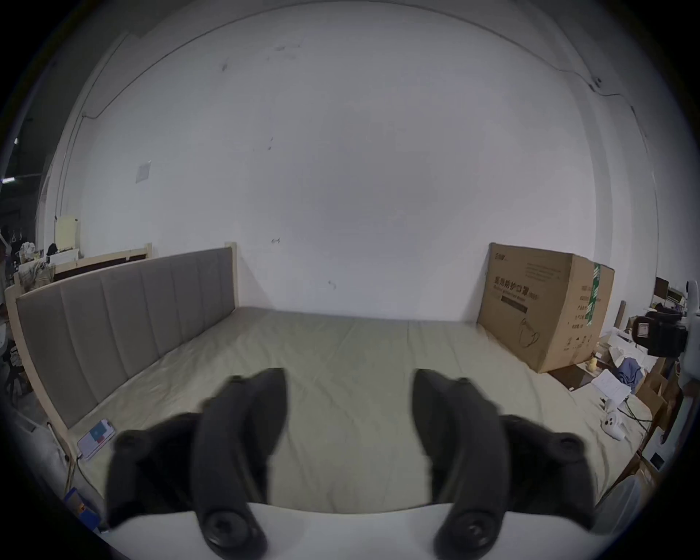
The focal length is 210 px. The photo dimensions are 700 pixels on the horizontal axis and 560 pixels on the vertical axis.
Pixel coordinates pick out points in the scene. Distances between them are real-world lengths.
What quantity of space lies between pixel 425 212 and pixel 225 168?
4.030 feet

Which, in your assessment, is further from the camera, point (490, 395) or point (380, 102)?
point (380, 102)

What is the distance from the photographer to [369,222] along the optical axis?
3.537 ft

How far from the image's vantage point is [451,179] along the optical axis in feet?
3.282

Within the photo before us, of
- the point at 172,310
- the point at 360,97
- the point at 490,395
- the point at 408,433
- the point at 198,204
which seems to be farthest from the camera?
the point at 198,204

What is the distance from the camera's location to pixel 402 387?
575 mm

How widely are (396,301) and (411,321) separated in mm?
146

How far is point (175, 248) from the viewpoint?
3.685ft

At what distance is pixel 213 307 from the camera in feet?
2.947

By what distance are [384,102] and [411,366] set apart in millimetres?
1371

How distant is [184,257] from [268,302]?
58.7 centimetres

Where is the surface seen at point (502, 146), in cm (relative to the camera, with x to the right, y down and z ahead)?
(98.4, -87.3, 91.5)

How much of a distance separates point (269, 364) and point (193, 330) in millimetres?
437

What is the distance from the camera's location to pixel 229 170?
1020 mm

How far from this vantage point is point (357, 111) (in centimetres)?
93.3

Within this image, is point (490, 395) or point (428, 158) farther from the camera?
point (428, 158)

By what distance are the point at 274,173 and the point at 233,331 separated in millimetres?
872

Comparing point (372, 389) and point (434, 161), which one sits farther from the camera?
point (434, 161)

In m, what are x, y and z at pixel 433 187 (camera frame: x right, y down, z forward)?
(0.460, -0.516, 1.020)

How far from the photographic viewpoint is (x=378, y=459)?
0.329 meters

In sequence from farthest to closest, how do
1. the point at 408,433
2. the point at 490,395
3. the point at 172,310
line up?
the point at 172,310 → the point at 490,395 → the point at 408,433

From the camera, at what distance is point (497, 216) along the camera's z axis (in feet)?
3.375

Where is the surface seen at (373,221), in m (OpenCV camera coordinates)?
(0.124, -0.318, 1.075)
